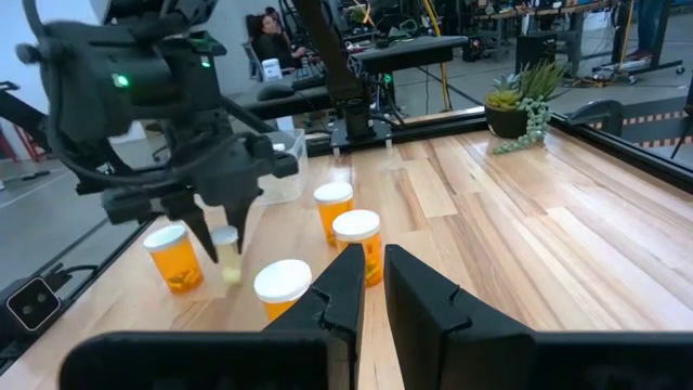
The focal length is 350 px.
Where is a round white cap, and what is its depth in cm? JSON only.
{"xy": [332, 193], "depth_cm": 40.6}
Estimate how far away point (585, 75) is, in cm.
381.8
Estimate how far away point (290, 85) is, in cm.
118.6
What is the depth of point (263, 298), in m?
0.272
